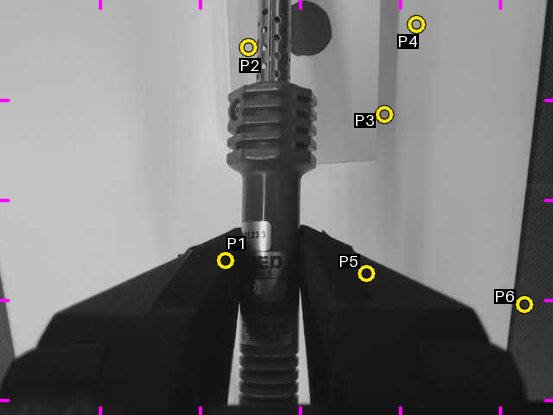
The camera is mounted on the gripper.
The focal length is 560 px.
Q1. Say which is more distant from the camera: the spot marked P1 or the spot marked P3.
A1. I'd go with the spot marked P3.

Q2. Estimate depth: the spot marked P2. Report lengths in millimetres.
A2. Somewhere near 208 millimetres.

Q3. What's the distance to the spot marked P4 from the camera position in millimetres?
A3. Estimated at 231 millimetres.

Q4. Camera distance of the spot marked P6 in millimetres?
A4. Around 282 millimetres.

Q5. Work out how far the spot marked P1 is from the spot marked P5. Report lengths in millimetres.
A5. 31 millimetres or so.

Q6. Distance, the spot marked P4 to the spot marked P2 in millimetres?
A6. Looks like 73 millimetres.

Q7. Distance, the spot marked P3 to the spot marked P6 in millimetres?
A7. I get 126 millimetres.

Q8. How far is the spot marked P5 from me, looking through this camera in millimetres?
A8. 107 millimetres, roughly.

